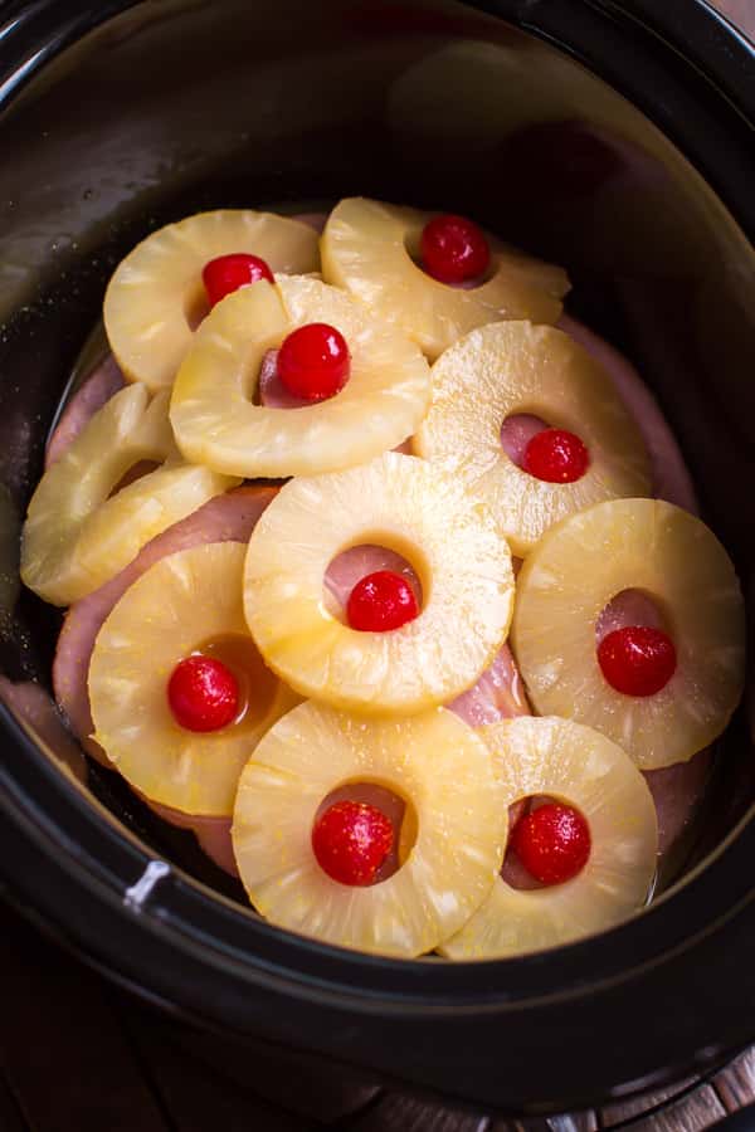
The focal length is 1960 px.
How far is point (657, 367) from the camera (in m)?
0.689
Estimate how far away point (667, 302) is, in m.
0.673
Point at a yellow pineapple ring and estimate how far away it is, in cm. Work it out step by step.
Location: (147, 668)
Opposite edges: (175, 809), (180, 552)
Size in pixels = sqrt((180 - 175)^2 + (809 - 552)^2) = 257 px
True size: about 7.9 cm
Distance = focal length * true size / size in pixels = 1960 * 7.9 / 257 = 60.2 cm
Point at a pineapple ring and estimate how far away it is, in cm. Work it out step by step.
Location: (408, 772)
Opposite edges: (234, 815), (503, 838)
Size in pixels = sqrt((503 - 234)^2 + (838 - 815)^2) = 270 px
True size: about 8.0 cm
Distance = focal length * true size / size in pixels = 1960 * 8.0 / 270 = 58.1 cm
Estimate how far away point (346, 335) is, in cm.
64.7
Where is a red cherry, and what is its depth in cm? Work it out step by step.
Location: (352, 842)
Opposite edges: (346, 883), (357, 803)
Size in pixels = sqrt((357 - 346)^2 + (883 - 803)^2) = 81 px
True size: about 2.4 cm
Distance = focal length * true size / size in pixels = 1960 * 2.4 / 81 = 58.1 cm
